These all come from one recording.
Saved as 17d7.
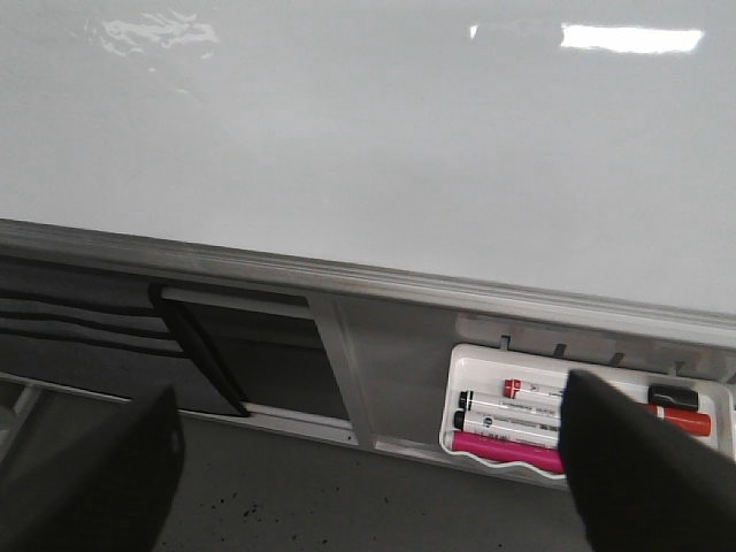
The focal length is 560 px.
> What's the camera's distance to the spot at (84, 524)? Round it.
3 in
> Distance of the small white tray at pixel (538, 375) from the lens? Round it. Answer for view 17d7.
17 in
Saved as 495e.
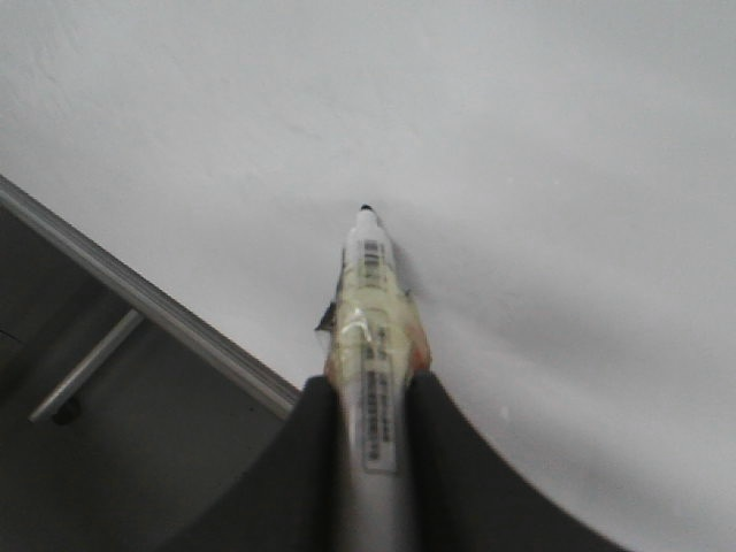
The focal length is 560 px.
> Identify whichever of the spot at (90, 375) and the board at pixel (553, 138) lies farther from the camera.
The spot at (90, 375)
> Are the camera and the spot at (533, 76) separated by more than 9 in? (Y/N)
N
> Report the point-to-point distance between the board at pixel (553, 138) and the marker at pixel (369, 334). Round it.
3 in
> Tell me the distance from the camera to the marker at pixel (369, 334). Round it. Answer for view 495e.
5 in
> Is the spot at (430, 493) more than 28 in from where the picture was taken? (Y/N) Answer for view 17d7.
Y
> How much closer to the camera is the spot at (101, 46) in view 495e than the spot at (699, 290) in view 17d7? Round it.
2 in
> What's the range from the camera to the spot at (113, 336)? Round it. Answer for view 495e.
45 in
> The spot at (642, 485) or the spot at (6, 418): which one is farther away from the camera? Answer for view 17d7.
The spot at (6, 418)
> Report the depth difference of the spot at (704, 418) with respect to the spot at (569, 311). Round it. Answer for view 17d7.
4 in
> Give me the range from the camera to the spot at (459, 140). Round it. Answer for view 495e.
6 in
